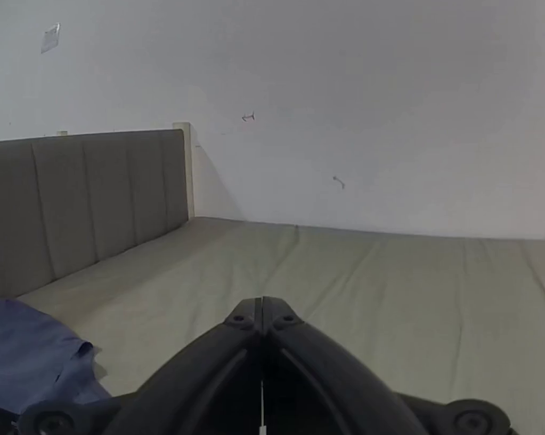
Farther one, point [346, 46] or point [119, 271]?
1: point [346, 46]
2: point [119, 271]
1
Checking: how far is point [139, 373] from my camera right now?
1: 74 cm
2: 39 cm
2
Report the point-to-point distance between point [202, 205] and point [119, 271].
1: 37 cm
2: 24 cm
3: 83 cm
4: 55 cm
4
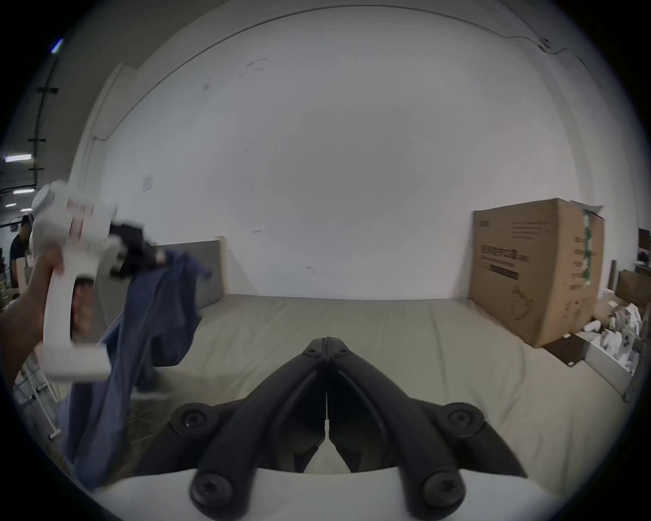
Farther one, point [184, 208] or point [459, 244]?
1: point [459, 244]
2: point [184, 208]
2
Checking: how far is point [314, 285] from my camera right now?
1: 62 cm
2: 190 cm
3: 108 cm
3
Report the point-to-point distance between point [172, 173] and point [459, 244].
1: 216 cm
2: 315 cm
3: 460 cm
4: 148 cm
1
